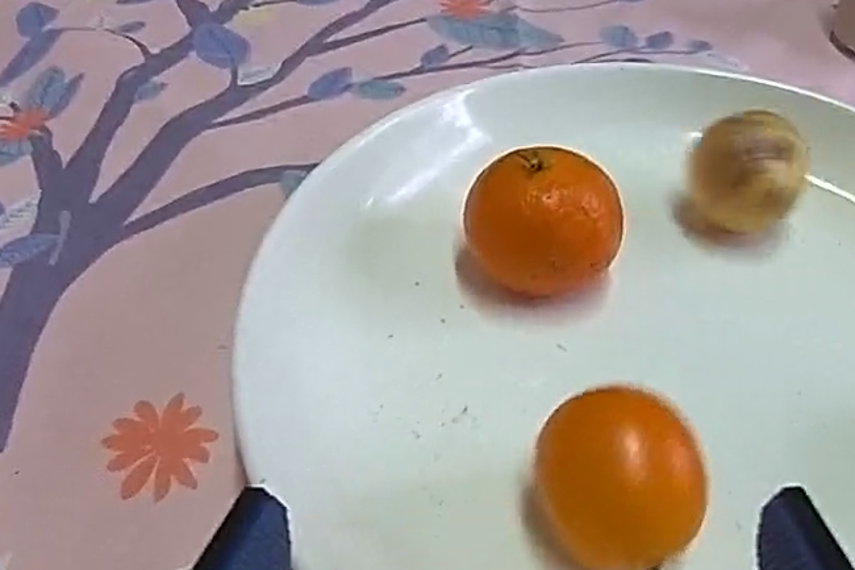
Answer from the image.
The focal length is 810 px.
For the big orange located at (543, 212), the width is 4 centimetres.
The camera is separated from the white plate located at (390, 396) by 21 centimetres.
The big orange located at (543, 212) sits 22 centimetres from the camera.
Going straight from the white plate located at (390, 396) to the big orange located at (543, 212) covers 6 centimetres.
